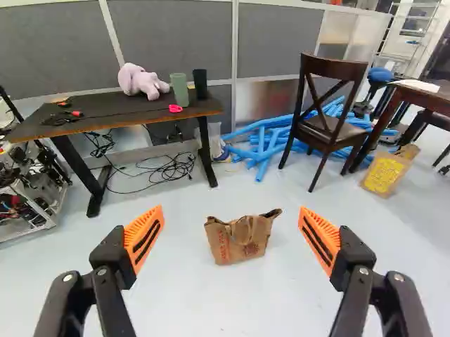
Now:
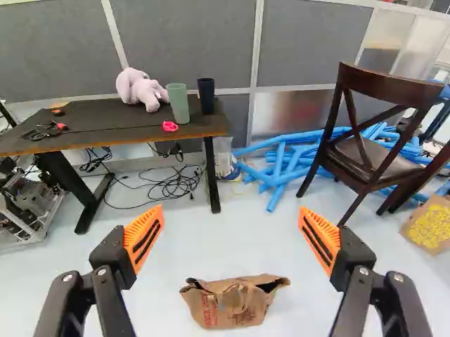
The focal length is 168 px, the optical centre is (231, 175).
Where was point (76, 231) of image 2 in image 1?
[87, 214]
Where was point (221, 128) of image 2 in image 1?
[217, 109]
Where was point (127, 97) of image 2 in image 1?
[129, 89]
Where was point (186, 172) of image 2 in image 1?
[181, 158]
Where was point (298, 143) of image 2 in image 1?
[274, 127]
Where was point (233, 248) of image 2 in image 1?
[233, 210]
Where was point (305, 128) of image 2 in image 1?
[279, 113]
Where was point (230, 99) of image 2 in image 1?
[216, 89]
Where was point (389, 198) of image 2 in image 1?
[348, 159]
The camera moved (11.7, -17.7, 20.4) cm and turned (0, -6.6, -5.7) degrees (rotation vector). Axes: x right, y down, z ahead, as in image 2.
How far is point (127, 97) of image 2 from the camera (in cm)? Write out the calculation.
In image 1: (129, 89)
Lens distortion: small
With the camera's turn undone = (129, 89) rotated by (0, 6.6, 5.7) degrees = (162, 86)
Parallax in x = 162 - 127 = 35 px
Pixels from centre = 162 - 231 = -69 px
Depth = (focal length * move right - pixels from centre * move ahead) / parallax = (168 * 11.7 - (-69) * 20.4) / 35 = (1965.6 - (-1407.6)) / 35 = 3373.2 / 35 = 96.4 cm
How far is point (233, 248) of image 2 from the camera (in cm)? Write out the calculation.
In image 1: (233, 210)
Lens distortion: small
With the camera's turn undone = (233, 210) rotated by (0, 6.6, 5.7) degrees = (249, 211)
Parallax in y = 211 - 248 = -37 px
Pixels from centre = 211 - 175 = 36 px
Depth = (focal length * move down - pixels from centre * move ahead) / parallax = (168 * (-17.7) - 36 * 20.4) / (-37) = (-2973.6 - 734.4) / (-37) = -3708 / (-37) = 100.2 cm
